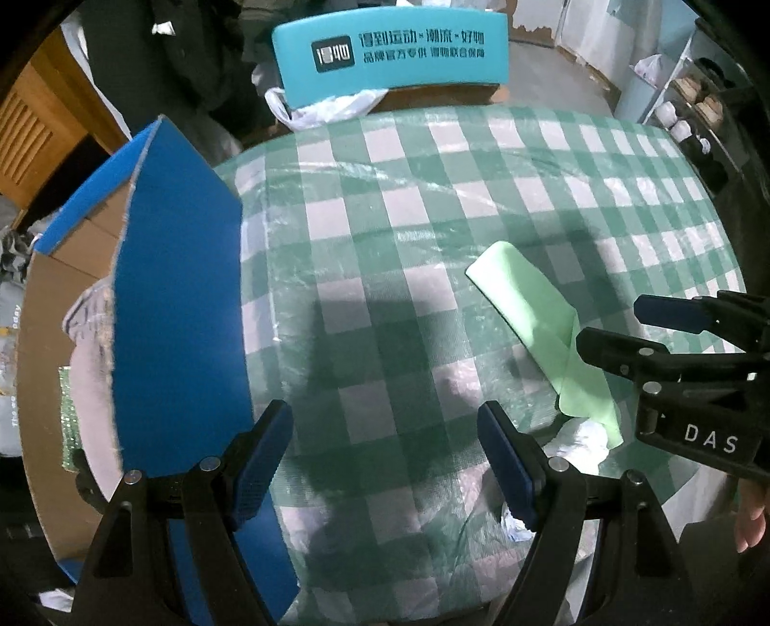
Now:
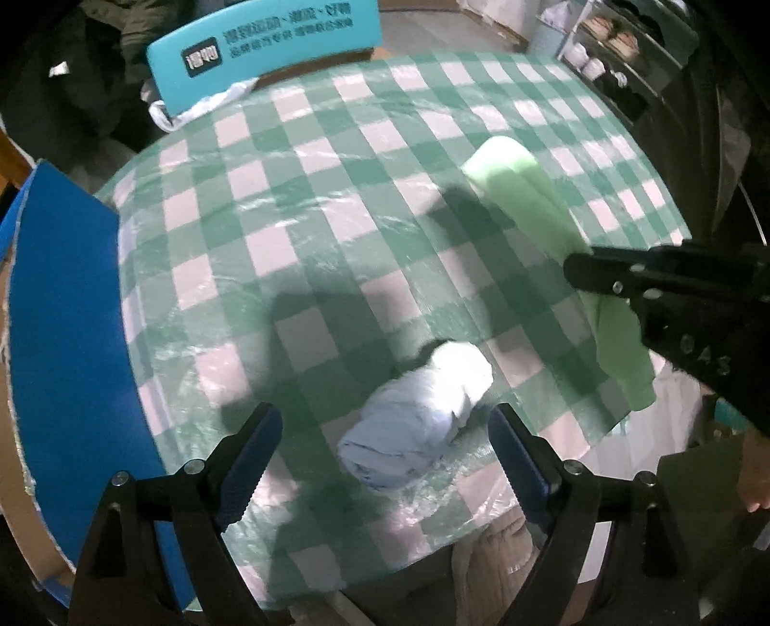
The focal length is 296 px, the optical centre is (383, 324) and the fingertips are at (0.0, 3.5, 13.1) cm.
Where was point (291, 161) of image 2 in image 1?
[450, 198]
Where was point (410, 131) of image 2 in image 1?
[556, 194]
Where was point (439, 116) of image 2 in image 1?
[579, 183]
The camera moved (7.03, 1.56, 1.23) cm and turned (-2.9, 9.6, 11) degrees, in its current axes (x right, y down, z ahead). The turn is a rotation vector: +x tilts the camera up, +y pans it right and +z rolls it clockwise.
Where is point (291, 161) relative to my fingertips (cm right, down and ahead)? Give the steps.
In image 1: (450, 198)
Lens distortion: too large to triangulate
Depth ≈ 20.3 cm
Right of the camera ≈ -7.3 cm
Down from the camera ≈ -13.1 cm
From the fingertips = (right, down, depth) - fingertips = (-7.3, -13.1, 20.3) - (0.0, 3.5, 13.1) = (-7.3, -16.6, 7.2) cm
Between the fingers? no
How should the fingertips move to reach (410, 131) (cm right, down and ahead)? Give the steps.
In image 1: (556, 194)
Lens distortion: too large to triangulate
Depth ≈ 21.9 cm
Right of the camera ≈ 2.4 cm
Down from the camera ≈ -17.0 cm
From the fingertips = (right, down, depth) - fingertips = (2.4, -17.0, 21.9) - (0.0, 3.5, 13.1) = (2.4, -20.5, 8.8) cm
Between the fingers? no
